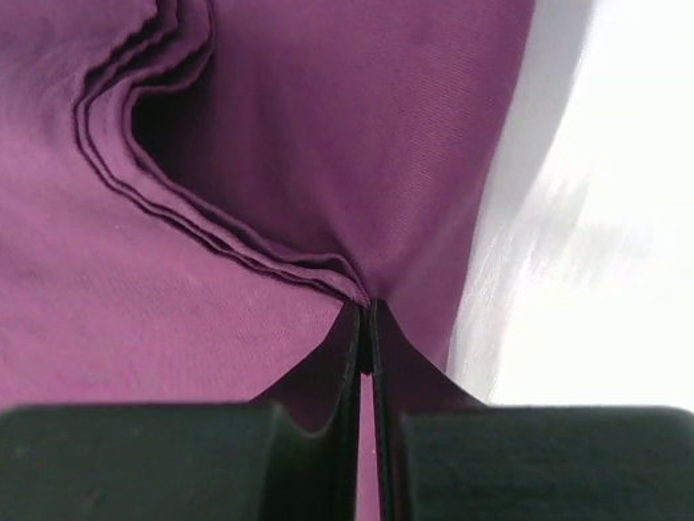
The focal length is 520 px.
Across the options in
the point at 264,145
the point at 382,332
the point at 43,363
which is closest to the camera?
the point at 382,332

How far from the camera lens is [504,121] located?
145 mm

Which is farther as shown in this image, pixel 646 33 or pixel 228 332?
pixel 228 332

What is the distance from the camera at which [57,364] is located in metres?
0.24

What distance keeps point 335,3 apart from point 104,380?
18.2 centimetres

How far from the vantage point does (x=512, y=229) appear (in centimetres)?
16.7

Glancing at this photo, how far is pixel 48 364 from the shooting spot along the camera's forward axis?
24.4 centimetres

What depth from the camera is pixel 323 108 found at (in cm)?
15.4

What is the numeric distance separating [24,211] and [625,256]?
21.6 cm

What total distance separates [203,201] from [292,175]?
0.092 feet

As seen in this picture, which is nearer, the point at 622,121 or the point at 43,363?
the point at 622,121

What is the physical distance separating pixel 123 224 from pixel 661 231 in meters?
0.17

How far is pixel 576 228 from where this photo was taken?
157 millimetres

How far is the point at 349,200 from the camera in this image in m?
0.15

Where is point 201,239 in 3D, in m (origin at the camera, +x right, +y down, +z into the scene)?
(-0.045, -0.007, 0.163)

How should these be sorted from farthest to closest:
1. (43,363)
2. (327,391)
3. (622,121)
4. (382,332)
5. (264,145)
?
(43,363), (264,145), (622,121), (382,332), (327,391)

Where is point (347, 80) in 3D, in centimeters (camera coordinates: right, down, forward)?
(0.0, -5.3, 15.0)

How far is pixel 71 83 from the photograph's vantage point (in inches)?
6.08

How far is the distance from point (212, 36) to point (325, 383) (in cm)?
12.2

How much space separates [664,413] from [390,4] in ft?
0.44

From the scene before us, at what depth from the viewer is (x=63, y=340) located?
0.23 metres

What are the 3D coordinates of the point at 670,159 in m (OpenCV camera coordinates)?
(0.090, -0.028, 0.137)
